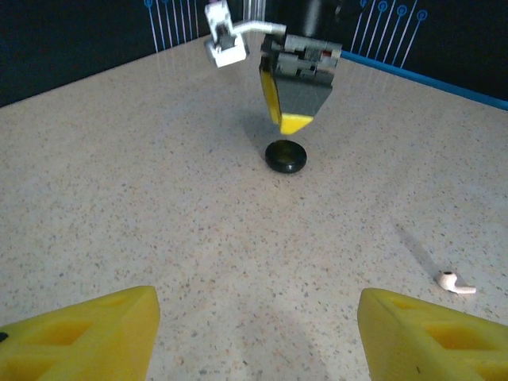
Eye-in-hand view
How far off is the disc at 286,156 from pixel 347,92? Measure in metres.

0.233

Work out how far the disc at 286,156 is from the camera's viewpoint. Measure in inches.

13.9

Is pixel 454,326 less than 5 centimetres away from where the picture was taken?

nope

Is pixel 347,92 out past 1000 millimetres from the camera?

nope

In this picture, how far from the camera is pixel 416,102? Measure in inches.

19.8

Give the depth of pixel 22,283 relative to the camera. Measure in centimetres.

24.7

